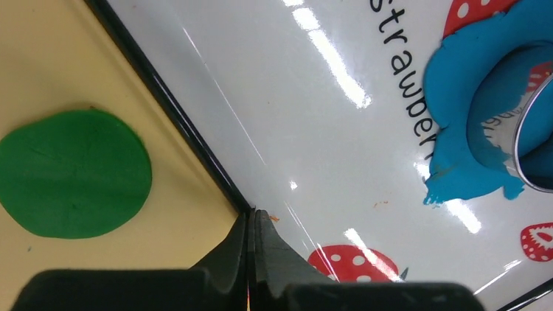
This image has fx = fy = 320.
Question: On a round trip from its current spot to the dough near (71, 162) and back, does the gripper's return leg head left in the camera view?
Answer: No.

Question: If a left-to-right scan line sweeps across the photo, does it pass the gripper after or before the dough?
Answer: After.

